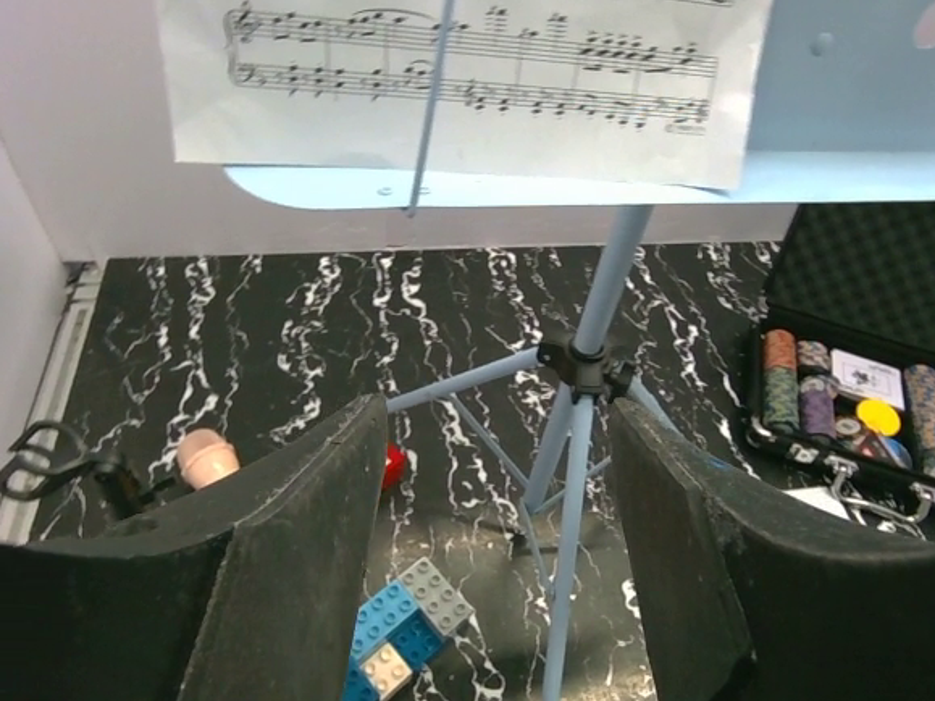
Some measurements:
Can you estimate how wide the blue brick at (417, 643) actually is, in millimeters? 32 millimeters
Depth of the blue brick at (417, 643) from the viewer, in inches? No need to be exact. 21 inches
